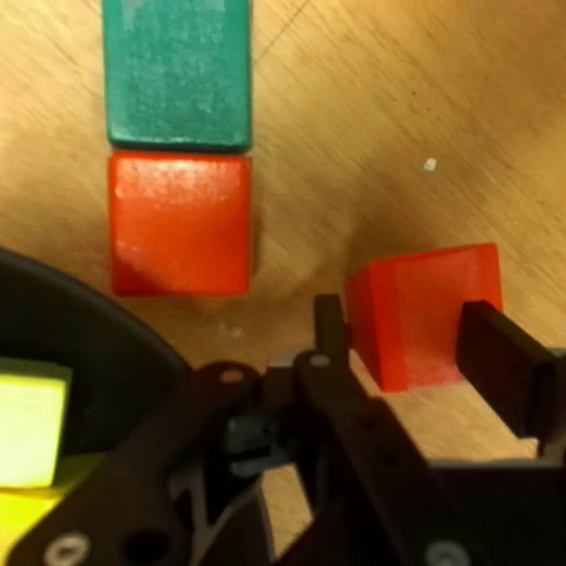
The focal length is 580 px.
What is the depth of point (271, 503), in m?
0.19
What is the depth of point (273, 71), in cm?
18.1
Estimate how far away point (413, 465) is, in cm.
8.5
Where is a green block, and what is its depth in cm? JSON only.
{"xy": [179, 75], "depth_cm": 14.8}
